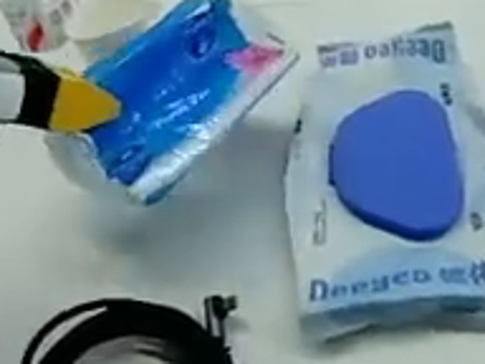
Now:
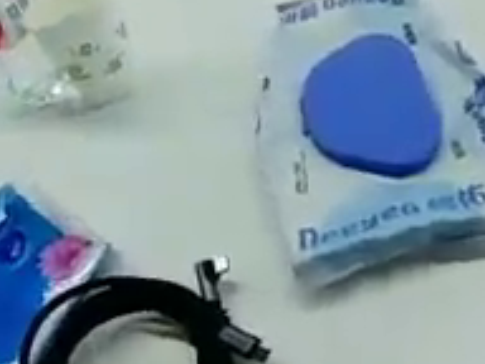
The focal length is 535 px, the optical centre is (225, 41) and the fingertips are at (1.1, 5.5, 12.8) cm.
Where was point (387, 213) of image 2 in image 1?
[399, 277]
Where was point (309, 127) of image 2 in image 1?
[334, 177]
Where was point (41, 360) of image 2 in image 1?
out of view
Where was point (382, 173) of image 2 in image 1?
[400, 234]
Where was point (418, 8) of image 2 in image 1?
[457, 68]
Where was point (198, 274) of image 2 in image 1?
[206, 307]
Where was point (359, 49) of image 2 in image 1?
[395, 103]
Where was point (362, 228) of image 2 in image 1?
[371, 288]
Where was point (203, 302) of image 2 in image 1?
[208, 336]
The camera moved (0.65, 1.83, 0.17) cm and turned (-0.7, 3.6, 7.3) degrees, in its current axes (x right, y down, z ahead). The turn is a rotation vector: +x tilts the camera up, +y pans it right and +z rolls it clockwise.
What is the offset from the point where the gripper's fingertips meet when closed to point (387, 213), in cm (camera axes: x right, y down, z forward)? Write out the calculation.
In image 1: (399, 277)
Lens distortion: too large to triangulate
Estimated depth ≈ 23.9 cm
Right of the camera ≈ 7.8 cm
Down from the camera ≈ 8.3 cm
Offset = (right, down, depth) - fingertips = (7.8, 8.3, 23.9) - (1.1, 5.5, 12.8) = (6.7, 2.8, 11.1) cm
If I closed now, would that point be between the fingertips? no
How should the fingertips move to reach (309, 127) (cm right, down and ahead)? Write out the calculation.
In image 1: (334, 177)
Lens distortion: too large to triangulate
Estimated depth ≈ 30.5 cm
Right of the camera = (x - centre x) × depth / focal length = (309 - 225) × 30.5 / 535 = 4.8 cm
Down from the camera = (y - centre y) × depth / focal length = (127 - 41) × 30.5 / 535 = 4.9 cm
Offset = (right, down, depth) - fingertips = (4.8, 4.9, 30.5) - (1.1, 5.5, 12.8) = (3.7, -0.6, 17.7) cm
If I closed now, would that point be between the fingertips? no
